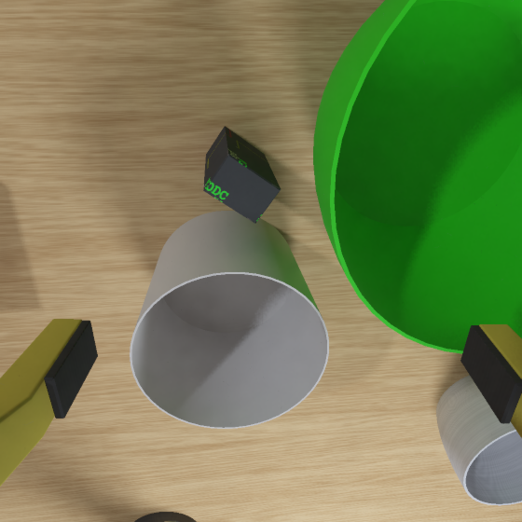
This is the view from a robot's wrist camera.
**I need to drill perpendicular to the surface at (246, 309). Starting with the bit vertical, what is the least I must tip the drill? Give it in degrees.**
0 degrees

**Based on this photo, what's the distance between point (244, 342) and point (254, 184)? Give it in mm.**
177 mm

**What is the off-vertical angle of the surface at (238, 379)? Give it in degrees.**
2 degrees

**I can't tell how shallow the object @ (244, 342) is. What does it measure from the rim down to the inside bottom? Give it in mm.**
104 mm

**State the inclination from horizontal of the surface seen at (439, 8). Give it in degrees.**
0 degrees

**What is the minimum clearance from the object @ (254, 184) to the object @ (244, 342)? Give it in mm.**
23 mm

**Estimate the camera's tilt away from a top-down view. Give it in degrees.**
28 degrees

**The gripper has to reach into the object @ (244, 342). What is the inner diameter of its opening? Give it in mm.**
122 mm

